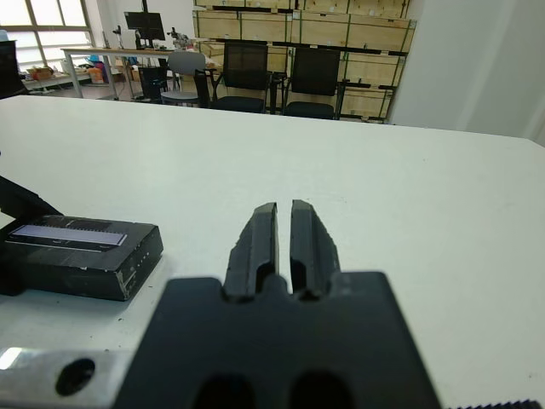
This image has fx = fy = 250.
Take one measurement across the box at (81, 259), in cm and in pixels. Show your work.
Actual span: about 5.7 cm
Opposite edges: (78, 295), (86, 218)
Span in pixels = sqrt((86 - 78)^2 + (295 - 218)^2) = 77 px
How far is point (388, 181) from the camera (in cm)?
33.4
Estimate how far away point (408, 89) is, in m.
2.10
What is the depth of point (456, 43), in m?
1.76
